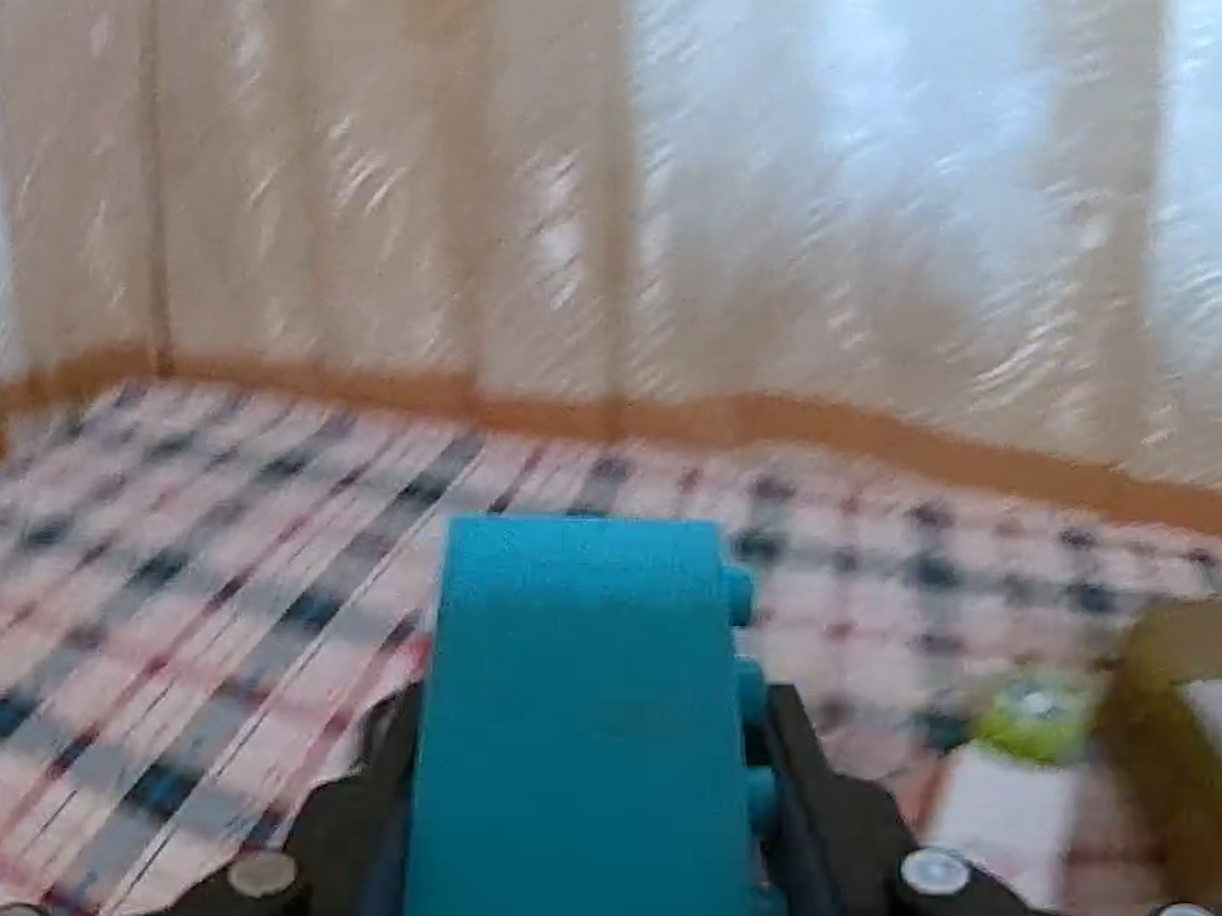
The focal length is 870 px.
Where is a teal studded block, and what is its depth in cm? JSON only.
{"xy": [575, 755], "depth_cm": 9.5}
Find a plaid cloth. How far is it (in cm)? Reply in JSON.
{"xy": [56, 727], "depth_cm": 26.7}
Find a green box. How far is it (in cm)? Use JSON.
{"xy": [1030, 706], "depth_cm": 26.8}
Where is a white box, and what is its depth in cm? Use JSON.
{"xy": [1002, 819], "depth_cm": 22.9}
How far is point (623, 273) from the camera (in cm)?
43.7
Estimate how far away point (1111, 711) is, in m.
0.27
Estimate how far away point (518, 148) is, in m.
0.41
